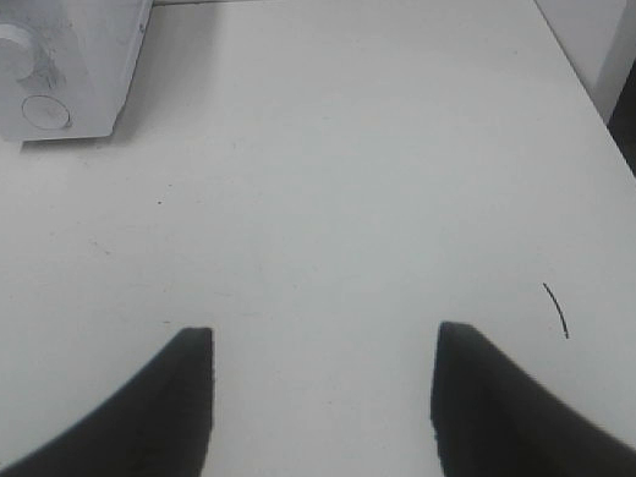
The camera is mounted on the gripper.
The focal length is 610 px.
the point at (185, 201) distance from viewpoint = 19.3 inches
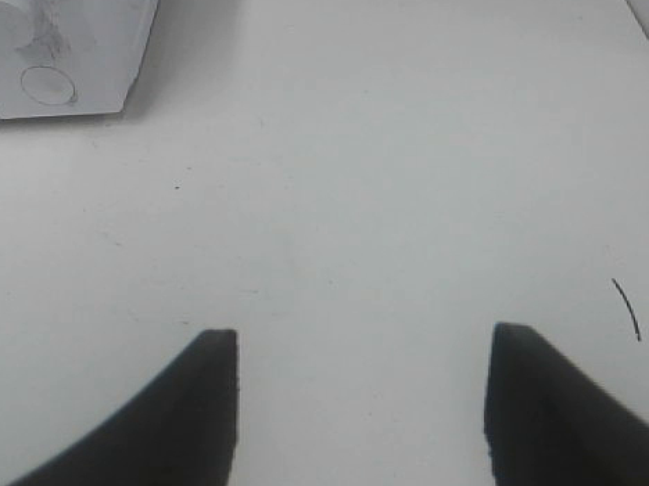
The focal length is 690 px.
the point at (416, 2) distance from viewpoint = 24.3 inches
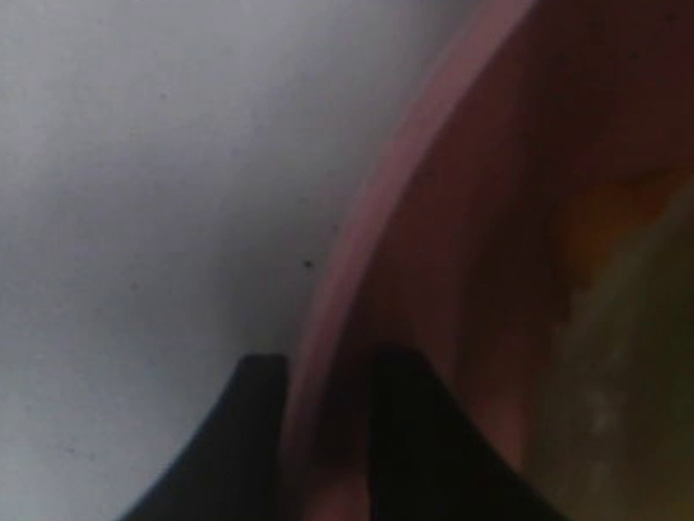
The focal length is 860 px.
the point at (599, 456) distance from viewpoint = 4.1 inches
